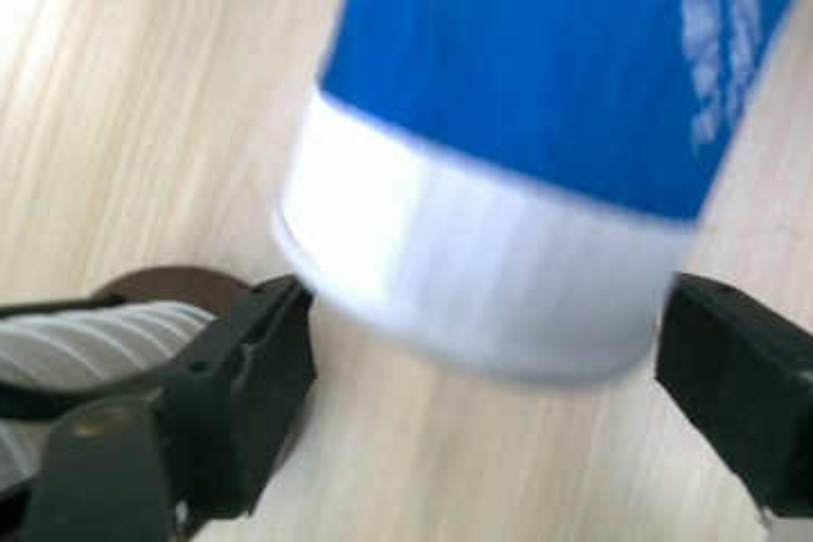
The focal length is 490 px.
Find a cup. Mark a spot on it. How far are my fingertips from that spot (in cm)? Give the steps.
Where the fingertips would meet: at (480, 303), depth ~ 11.4 cm
Cup: at (502, 170), depth ~ 5.8 cm
Ahead = object depth - fingertip depth = 5.8 - 11.4 = -5.6 cm
Right of the fingertips ~ -0.2 cm
Down from the fingertips ~ -1.9 cm
Distance = sqrt(ahead**2 + right**2 + down**2) = sqrt((-5.6)**2 + (-0.2)**2 + (-1.9)**2) = 5.9 cm
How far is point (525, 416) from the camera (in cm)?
21.4
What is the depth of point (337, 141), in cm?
6.6
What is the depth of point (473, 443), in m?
0.214
